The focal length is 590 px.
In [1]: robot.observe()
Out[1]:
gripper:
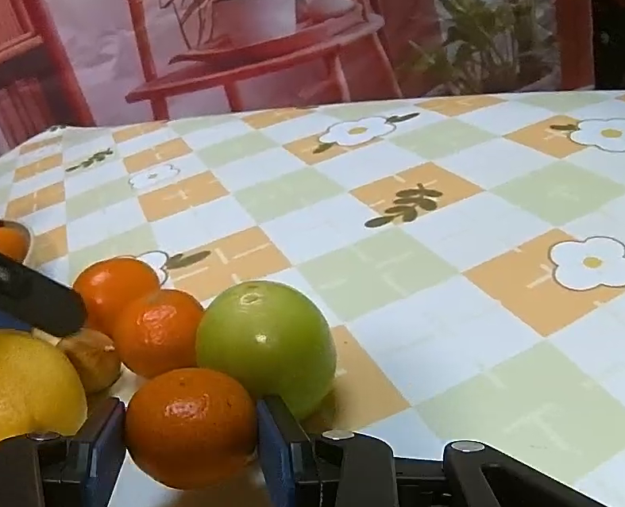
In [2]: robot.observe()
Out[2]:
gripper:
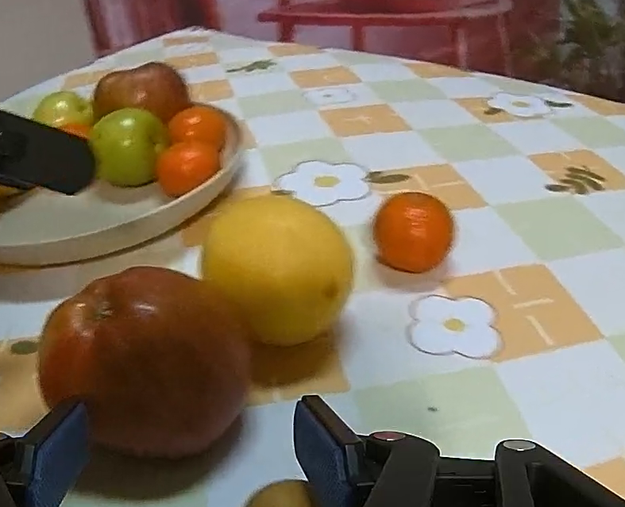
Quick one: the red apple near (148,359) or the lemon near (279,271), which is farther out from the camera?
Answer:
lemon
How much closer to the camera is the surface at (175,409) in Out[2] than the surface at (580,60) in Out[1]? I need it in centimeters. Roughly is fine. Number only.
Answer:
99
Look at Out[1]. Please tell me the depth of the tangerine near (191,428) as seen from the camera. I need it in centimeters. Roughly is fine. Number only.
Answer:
13
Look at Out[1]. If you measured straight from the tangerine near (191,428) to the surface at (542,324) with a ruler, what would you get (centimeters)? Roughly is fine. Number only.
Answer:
14
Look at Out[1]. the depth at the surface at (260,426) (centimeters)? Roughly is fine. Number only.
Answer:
13
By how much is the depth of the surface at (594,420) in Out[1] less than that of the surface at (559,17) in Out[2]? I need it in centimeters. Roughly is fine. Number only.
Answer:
84
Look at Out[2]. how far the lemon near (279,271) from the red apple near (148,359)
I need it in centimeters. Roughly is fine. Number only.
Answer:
6
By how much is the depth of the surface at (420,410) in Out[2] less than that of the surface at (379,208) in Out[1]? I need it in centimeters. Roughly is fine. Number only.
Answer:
11
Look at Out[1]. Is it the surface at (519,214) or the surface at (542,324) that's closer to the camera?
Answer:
surface at (542,324)
